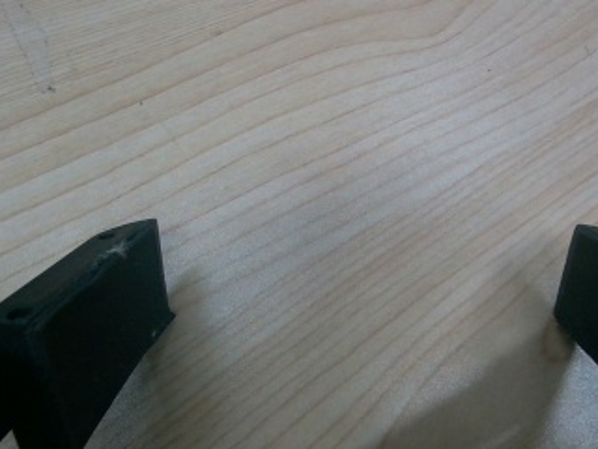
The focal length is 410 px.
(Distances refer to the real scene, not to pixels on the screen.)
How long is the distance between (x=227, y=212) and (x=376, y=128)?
0.165 ft

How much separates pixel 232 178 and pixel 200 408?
0.059 m

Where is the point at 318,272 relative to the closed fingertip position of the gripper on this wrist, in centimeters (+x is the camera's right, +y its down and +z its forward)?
(-1.1, 0.5, -0.9)

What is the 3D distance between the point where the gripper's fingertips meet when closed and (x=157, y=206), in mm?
56

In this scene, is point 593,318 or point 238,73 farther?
point 238,73

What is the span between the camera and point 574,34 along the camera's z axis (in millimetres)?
131

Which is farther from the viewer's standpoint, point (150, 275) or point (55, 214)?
point (55, 214)

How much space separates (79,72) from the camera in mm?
133

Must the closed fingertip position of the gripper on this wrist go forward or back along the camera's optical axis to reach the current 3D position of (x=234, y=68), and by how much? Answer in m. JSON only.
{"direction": "forward", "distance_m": 0.018}

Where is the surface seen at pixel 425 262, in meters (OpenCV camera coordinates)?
(0.033, 0.010, 0.103)

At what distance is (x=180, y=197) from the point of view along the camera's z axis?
0.114 meters

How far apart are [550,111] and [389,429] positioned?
10.3 cm

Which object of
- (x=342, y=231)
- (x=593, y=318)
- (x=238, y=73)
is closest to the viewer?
(x=593, y=318)

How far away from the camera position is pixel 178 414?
93 millimetres

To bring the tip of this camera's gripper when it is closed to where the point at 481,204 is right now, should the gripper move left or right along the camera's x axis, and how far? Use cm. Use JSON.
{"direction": "right", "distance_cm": 3.4}

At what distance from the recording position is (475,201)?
0.109 metres

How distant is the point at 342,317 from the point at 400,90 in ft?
0.238

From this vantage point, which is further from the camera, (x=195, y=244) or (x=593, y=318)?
(x=195, y=244)

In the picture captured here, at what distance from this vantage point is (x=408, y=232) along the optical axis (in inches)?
4.20

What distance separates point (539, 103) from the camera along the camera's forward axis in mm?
121

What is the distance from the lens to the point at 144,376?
0.097 metres

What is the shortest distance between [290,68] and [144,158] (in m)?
0.053

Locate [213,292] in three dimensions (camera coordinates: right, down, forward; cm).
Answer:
(-2.1, 1.7, 10.3)

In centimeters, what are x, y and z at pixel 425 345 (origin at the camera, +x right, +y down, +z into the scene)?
(3.0, 2.9, 9.5)

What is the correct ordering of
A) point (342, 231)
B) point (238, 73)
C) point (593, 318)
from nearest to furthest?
point (593, 318) → point (342, 231) → point (238, 73)

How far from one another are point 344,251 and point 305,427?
42mm

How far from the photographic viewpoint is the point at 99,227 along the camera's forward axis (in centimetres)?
11.2
